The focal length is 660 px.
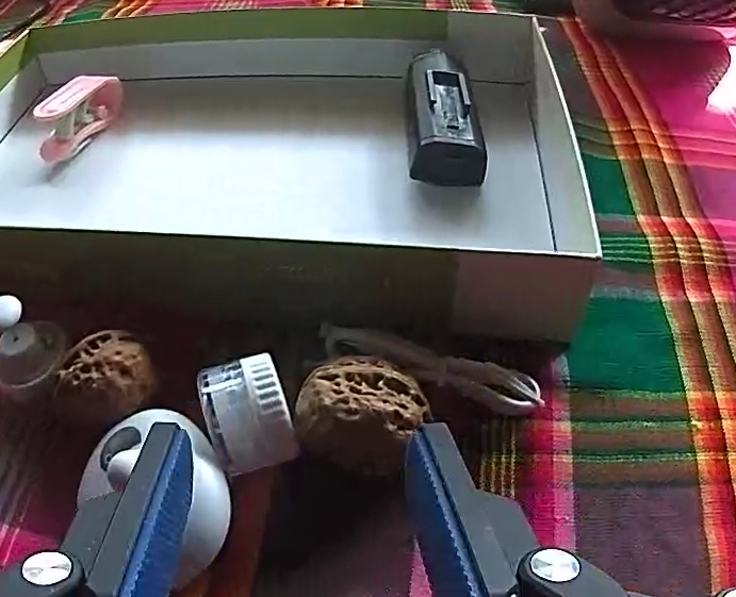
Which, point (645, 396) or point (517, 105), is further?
point (517, 105)

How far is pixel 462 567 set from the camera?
8.1 cm

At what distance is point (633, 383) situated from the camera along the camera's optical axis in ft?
0.576

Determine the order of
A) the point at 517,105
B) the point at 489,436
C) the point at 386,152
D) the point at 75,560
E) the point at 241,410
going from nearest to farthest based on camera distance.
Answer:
1. the point at 75,560
2. the point at 241,410
3. the point at 489,436
4. the point at 386,152
5. the point at 517,105

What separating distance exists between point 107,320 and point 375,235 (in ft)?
0.298

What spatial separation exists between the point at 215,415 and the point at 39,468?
0.193ft

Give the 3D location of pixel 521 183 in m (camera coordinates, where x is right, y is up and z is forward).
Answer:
(0.056, 0.041, 0.232)

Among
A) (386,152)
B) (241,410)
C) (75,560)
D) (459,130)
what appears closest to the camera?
(75,560)

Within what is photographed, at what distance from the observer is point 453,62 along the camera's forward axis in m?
0.252

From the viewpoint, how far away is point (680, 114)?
270 mm

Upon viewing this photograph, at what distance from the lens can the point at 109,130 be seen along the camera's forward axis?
0.864 feet

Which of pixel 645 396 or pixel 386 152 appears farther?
pixel 386 152

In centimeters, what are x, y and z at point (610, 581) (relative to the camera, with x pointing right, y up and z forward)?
(3.3, -3.7, 7.7)

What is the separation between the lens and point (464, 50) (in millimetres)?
268

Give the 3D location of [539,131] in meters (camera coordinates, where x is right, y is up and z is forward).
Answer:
(0.068, 0.064, 0.245)

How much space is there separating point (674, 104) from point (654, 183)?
0.069 m

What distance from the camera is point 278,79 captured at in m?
0.284

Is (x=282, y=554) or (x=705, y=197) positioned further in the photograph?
(x=705, y=197)

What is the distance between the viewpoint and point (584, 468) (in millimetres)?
159

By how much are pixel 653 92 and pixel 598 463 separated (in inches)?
7.97

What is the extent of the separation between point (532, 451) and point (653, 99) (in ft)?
0.645

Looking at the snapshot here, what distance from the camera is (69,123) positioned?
0.242 m
